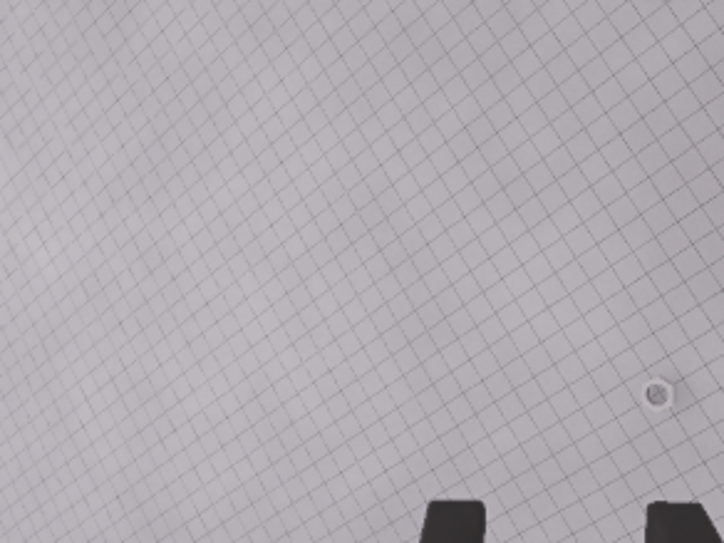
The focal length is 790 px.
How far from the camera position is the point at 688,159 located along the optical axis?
0.224 meters

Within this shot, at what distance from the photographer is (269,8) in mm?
302

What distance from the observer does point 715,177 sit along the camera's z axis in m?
0.220

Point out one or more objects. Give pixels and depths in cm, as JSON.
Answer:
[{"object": "nut", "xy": [668, 385], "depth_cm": 22.3}]

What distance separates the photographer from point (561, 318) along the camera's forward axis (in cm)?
24.5
